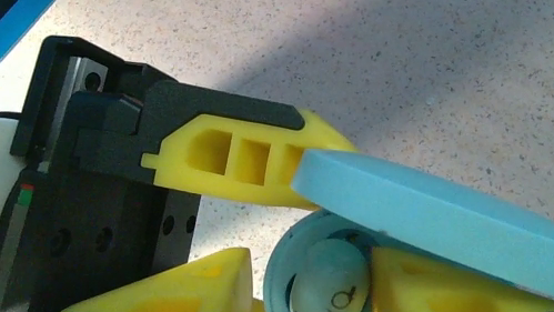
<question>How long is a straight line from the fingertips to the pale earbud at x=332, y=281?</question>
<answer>approx. 0.5cm</answer>
